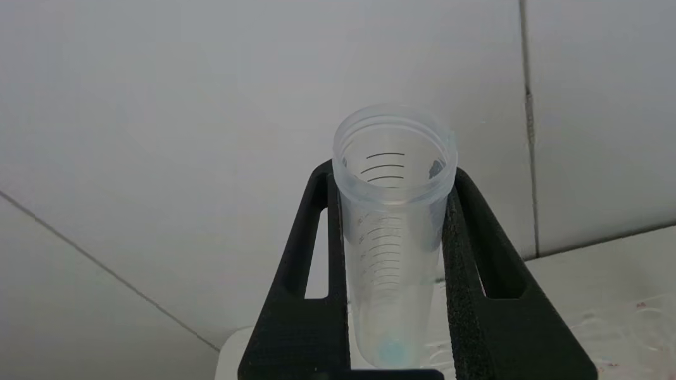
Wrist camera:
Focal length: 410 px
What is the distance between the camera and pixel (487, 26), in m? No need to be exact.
0.25m.
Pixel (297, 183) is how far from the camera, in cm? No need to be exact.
34cm.
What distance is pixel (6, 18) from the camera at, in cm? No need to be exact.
25cm.
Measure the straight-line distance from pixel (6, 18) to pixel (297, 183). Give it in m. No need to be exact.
0.21m.
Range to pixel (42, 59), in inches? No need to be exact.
10in.
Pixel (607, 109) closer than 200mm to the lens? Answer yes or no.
No.
